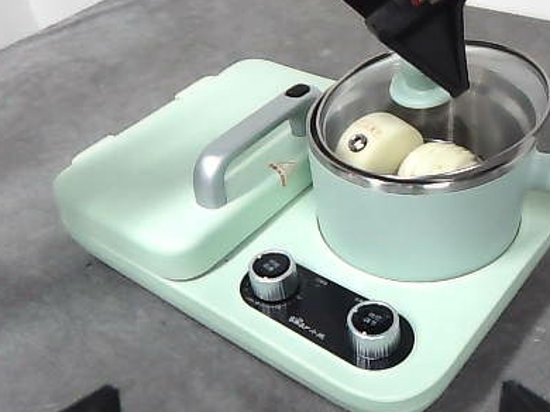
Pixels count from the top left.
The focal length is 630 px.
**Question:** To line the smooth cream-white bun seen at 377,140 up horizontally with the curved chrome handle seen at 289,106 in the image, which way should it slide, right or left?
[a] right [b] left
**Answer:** b

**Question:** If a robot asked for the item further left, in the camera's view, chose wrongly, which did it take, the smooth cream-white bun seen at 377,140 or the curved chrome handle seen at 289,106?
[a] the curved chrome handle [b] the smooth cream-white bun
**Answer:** b

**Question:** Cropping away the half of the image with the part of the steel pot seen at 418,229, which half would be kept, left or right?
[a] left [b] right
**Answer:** a

